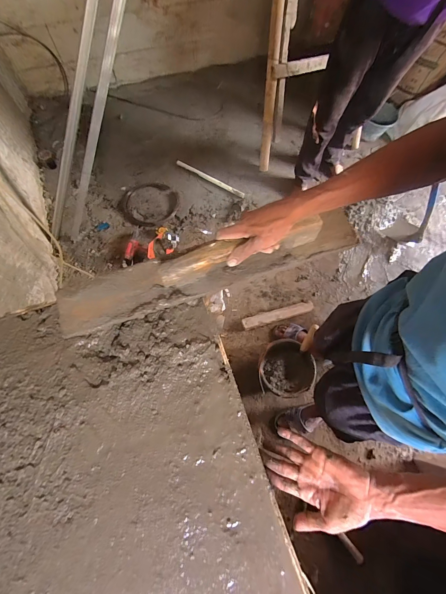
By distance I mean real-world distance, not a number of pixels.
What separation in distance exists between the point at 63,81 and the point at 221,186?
61.36 inches

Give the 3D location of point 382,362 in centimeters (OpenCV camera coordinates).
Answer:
(26.2, 10.8, 44.8)

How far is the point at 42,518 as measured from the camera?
1.350ft

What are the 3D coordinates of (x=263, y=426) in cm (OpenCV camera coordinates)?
(19.2, 61.2, 128.4)

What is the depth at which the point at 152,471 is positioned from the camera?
17.14 inches

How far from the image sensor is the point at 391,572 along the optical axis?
1195 mm

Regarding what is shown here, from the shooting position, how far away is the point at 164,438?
1.475 ft

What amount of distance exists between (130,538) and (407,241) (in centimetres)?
184.7

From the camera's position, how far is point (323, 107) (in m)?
1.301

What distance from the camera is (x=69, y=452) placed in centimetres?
44.1

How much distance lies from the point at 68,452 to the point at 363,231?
5.722 feet

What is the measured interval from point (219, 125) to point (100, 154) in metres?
0.872

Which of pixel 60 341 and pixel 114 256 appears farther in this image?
pixel 114 256

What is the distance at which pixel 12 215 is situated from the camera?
1.208m

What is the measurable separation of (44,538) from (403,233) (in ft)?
6.605

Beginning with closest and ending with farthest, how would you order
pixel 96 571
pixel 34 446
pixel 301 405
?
pixel 96 571
pixel 34 446
pixel 301 405

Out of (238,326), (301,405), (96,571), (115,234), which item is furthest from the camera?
(115,234)

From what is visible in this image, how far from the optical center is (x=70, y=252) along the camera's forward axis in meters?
1.577

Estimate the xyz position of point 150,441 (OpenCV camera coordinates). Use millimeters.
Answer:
(-120, 239, 449)

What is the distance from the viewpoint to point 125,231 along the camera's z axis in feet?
5.373

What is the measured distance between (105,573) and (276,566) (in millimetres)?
246

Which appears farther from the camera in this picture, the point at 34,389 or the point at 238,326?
the point at 238,326

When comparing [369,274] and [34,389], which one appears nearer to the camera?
[34,389]
